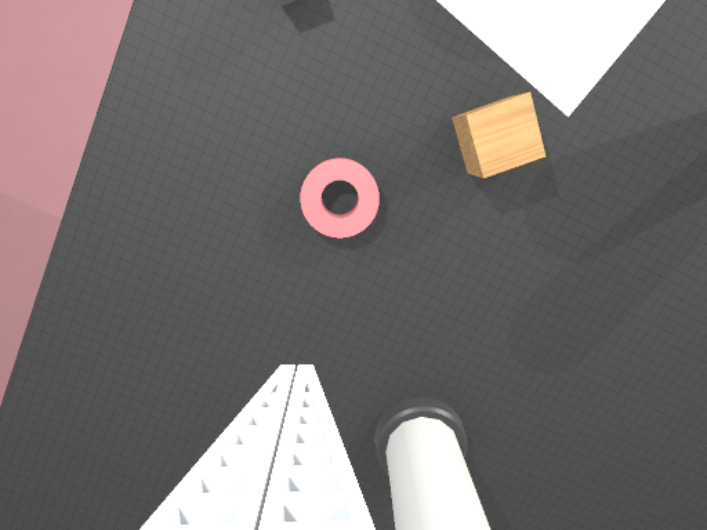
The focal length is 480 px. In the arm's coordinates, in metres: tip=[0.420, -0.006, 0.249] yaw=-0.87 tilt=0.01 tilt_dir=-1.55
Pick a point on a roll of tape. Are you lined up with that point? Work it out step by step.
Roll of tape: pixel (340, 221)
Going straight down, the gripper lands at: (329, 209)
Offset right in the image ≈ 0.010 m
Offset up in the image ≈ -0.008 m
Image right, in the arm's axes = (cos(yaw), sin(yaw)) = (cos(-0.87), sin(-0.87)) = (0.645, -0.764)
Image up, in the arm's axes = (-sin(yaw), cos(yaw)) = (0.764, 0.645)
Move = offset right × image right + offset up × image up = 0.010 × (0.645, -0.764) + (-0.008) × (0.764, 0.645) = (0.000, -0.013) m
Target = tip + move = (0.420, -0.006) + (0.000, -0.013) = (0.420, -0.019) m
Distance to move = √(0.000² + (-0.013)²) = 0.013 m
Lined up (within 0.02 m)? 0.013 < 0.02, so yes
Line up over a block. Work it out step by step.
Block: pixel (499, 135)
Going straight down, the gripper lands at: (329, 209)
Offset right in the image ≈ 0.133 m
Offset up in the image ≈ 0.061 m
Image right, in the arm's axes = (cos(yaw), sin(yaw)) = (cos(-0.87), sin(-0.87)) = (0.645, -0.764)
Image up, in the arm's axes = (-sin(yaw), cos(yaw)) = (0.764, 0.645)
Move = offset right × image right + offset up × image up = 0.133 × (0.645, -0.764) + 0.061 × (0.764, 0.645) = (0.132, -0.062) m
Target = tip + move = (0.420, -0.006) + (0.132, -0.062) = (0.552, -0.068) m
Distance to move = √(0.132² + (-0.062)²) = 0.146 m
Already lined up (within 0.02 m)? 0.146 ≥ 0.02, so no
